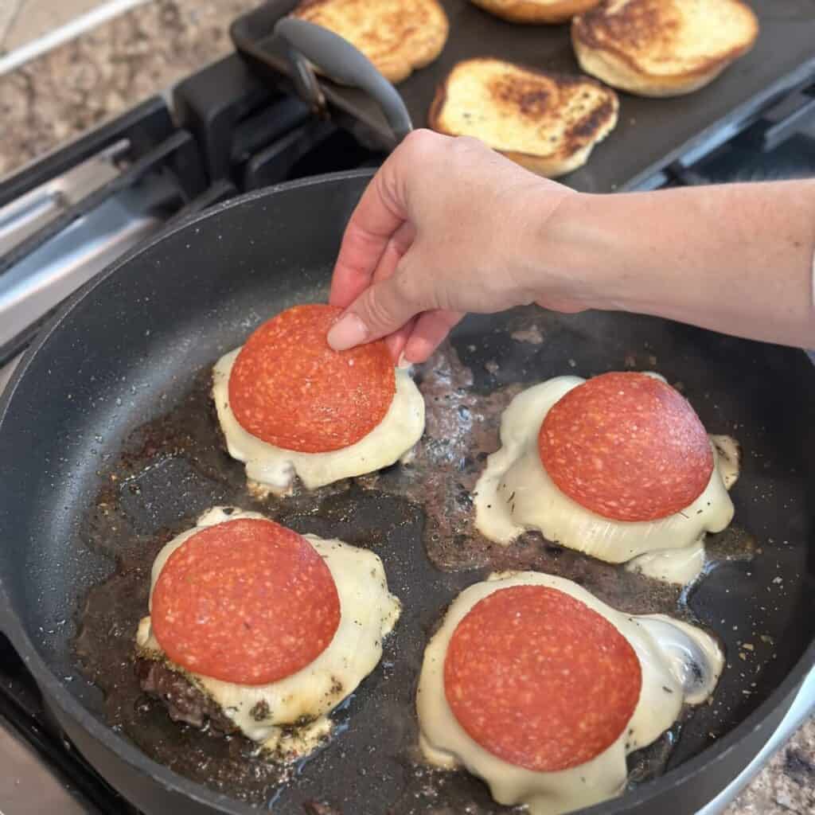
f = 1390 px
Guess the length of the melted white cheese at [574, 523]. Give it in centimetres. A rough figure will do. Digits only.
11
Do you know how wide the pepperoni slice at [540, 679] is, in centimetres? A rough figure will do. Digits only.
8
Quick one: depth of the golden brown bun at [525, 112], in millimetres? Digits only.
756
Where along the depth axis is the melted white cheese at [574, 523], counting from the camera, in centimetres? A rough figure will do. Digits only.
62
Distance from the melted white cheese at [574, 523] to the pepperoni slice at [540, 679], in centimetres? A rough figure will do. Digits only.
10
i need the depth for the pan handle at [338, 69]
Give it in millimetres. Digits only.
690
